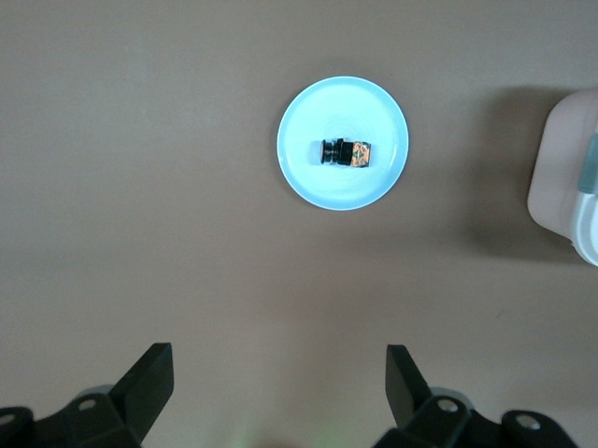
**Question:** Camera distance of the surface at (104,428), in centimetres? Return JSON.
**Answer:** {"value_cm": 9}

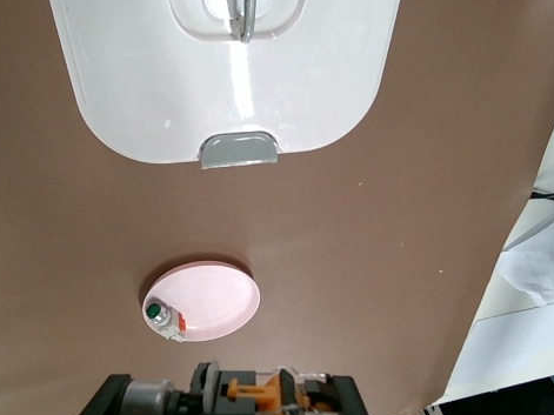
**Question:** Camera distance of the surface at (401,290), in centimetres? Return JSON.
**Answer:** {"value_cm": 83}

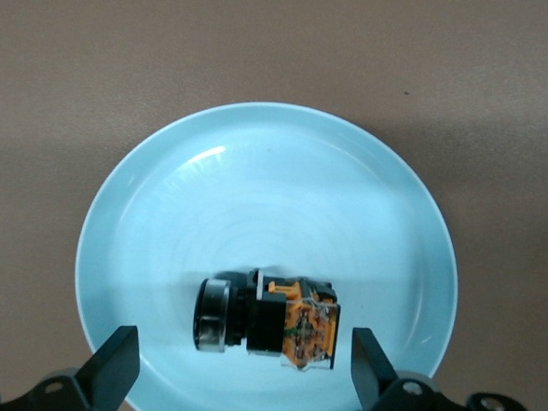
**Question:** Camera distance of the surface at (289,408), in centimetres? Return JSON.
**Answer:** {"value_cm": 20}

